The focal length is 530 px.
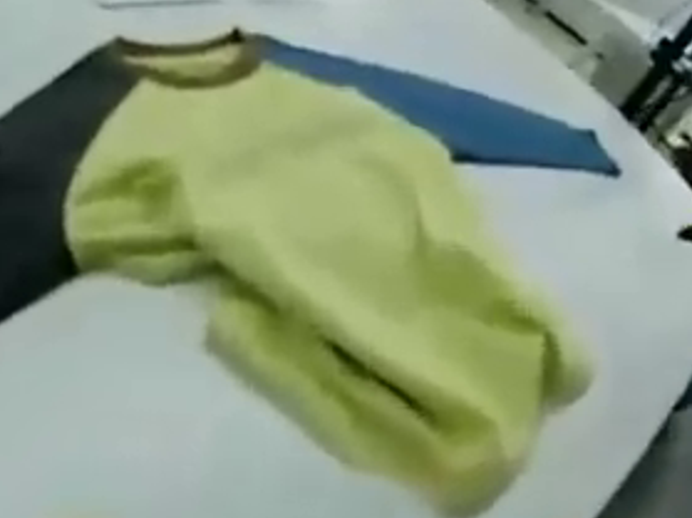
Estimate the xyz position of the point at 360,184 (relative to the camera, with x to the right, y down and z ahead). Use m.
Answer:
(0.010, -0.051, 0.360)

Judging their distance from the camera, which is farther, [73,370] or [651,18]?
[651,18]

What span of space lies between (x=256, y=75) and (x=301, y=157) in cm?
10.7

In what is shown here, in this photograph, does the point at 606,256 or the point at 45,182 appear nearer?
the point at 45,182

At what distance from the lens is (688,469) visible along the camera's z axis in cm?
30.5

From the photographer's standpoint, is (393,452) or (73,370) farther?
(393,452)

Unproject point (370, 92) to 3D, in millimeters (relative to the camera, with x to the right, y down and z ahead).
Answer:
(24, -152, 464)

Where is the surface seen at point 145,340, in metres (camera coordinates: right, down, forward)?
(-0.096, 0.038, 0.236)

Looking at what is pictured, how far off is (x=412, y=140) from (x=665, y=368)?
0.290 meters

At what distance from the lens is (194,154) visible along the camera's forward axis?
323mm

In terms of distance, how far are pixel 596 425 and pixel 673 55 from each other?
868 millimetres

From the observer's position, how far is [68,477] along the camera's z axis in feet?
0.594

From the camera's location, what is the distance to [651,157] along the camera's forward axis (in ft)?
2.341

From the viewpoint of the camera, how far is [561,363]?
28.4 centimetres

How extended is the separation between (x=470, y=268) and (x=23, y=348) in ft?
0.808

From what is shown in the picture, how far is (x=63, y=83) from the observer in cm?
32.9

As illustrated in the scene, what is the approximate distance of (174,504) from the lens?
192 millimetres

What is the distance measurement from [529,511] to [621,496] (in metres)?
0.106

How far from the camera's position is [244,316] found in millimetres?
255

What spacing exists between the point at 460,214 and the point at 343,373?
0.156 m

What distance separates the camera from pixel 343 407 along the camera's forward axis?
24.4cm

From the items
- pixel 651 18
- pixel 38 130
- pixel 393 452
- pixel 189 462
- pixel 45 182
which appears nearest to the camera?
pixel 189 462

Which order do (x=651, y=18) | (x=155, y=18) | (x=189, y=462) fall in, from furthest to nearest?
1. (x=651, y=18)
2. (x=155, y=18)
3. (x=189, y=462)
